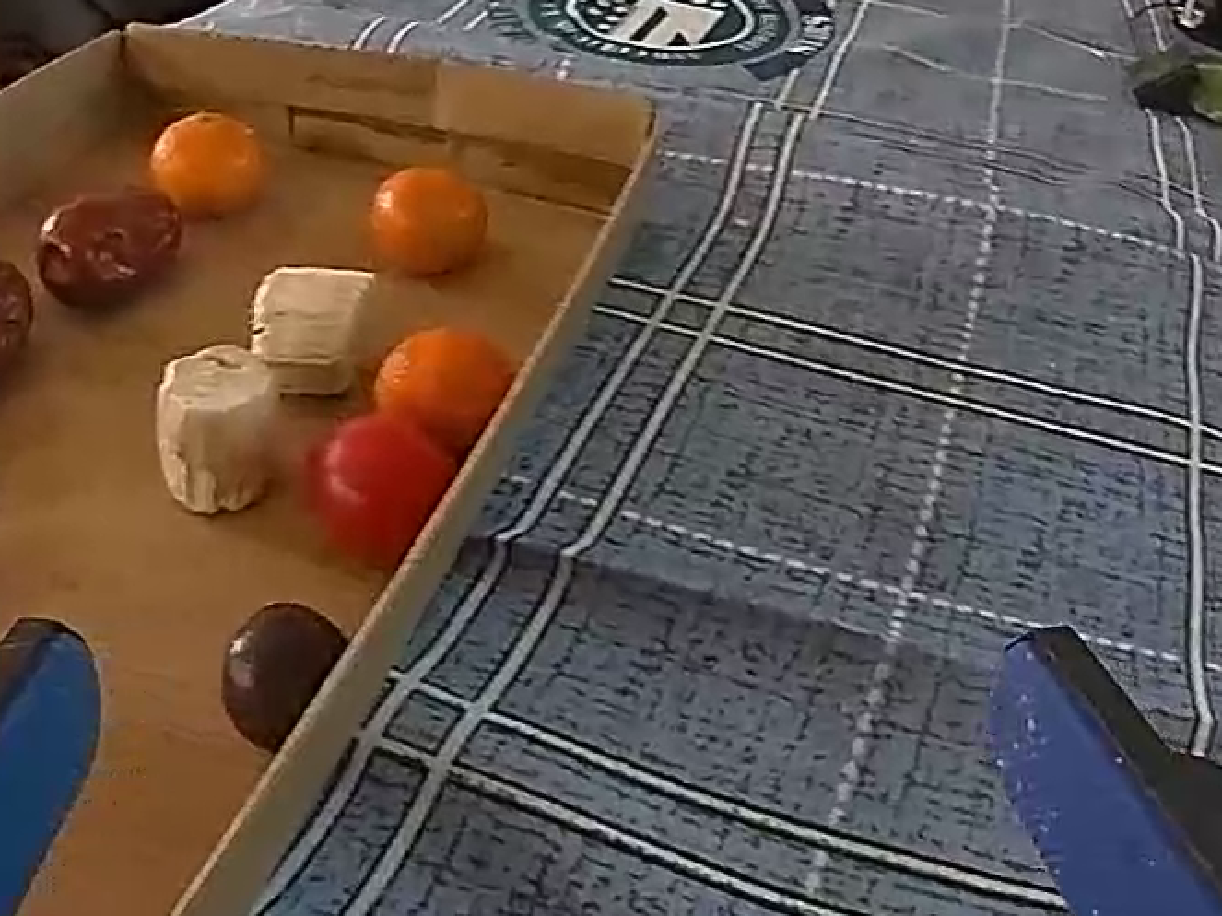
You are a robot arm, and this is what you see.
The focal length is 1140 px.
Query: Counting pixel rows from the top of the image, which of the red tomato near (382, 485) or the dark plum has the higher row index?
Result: The dark plum
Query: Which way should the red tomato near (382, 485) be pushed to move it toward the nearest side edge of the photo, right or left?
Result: Left
